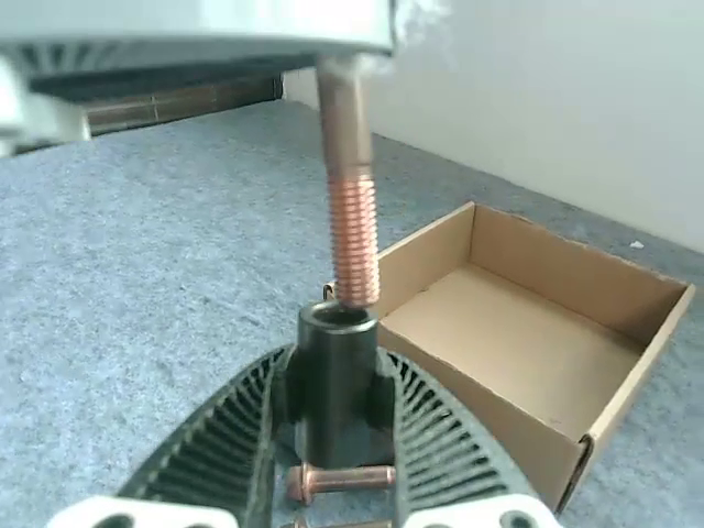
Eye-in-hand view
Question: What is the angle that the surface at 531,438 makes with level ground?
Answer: 89°

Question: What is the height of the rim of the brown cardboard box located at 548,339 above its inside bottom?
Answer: 2.0 inches

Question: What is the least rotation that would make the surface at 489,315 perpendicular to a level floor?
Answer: 89°

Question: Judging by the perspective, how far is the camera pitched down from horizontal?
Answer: 33°

